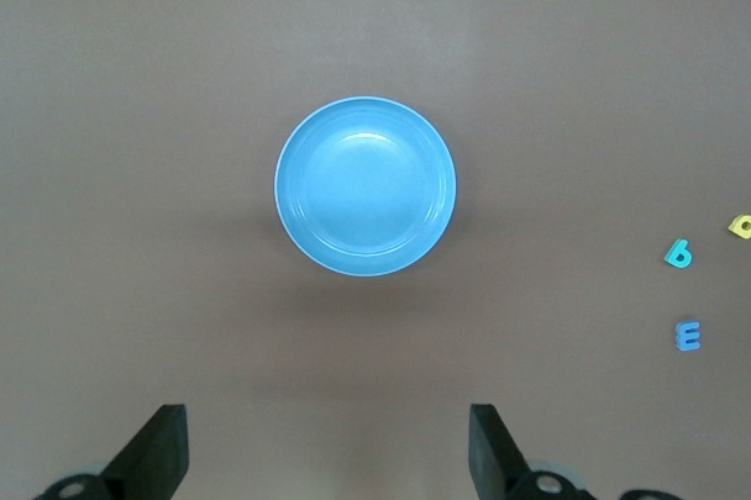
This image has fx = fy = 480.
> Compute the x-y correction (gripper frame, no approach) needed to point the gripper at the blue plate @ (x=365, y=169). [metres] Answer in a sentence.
Shift 0.016 m right and 0.101 m up.
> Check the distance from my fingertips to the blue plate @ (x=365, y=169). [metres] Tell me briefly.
About 0.394 m straight-line.
